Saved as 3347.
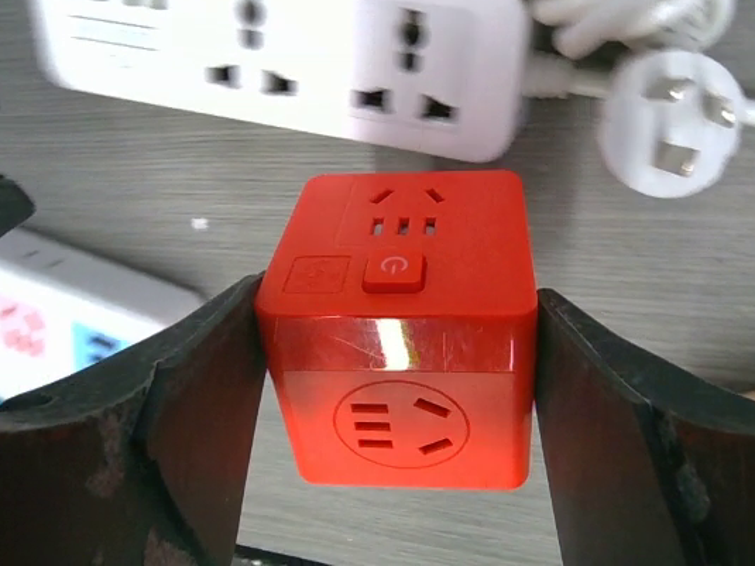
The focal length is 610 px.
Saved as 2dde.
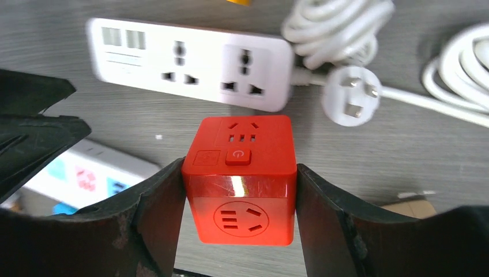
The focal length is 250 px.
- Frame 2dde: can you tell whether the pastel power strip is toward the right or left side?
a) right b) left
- b
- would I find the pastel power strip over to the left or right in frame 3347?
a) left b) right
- a
